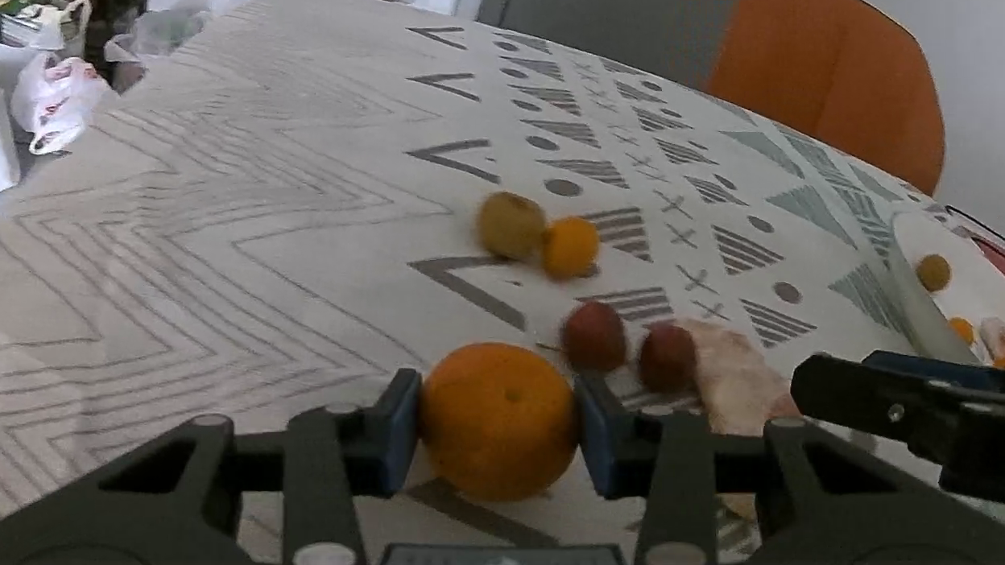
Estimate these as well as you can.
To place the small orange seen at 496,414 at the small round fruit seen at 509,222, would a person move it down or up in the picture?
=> up
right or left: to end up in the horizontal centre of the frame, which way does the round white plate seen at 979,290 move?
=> left
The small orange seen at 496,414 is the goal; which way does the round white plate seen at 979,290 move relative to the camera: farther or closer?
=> closer
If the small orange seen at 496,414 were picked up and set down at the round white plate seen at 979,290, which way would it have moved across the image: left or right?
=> right
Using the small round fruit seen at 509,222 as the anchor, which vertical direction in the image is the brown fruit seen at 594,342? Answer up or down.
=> down
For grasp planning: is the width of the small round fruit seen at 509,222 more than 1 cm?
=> yep
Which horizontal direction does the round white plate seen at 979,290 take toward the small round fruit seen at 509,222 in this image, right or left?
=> left
